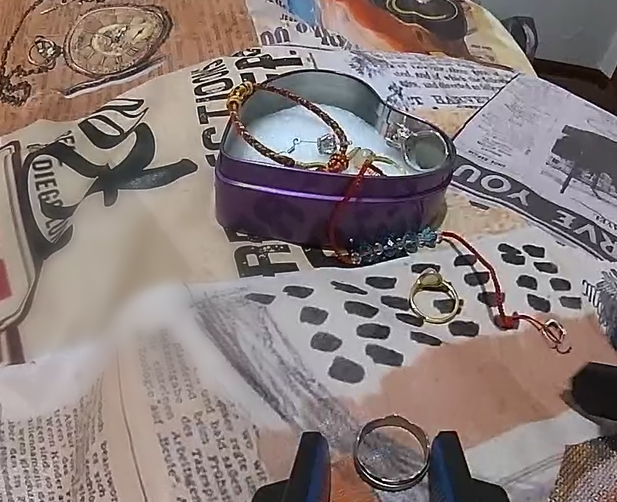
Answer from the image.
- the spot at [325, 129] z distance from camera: 8.3 inches
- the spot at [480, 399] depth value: 5.2 inches
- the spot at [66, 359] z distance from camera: 5.9 inches
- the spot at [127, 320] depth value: 5.8 inches
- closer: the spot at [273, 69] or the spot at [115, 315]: the spot at [115, 315]
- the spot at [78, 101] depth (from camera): 16.2 inches
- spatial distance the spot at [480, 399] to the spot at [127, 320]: 4.7 inches
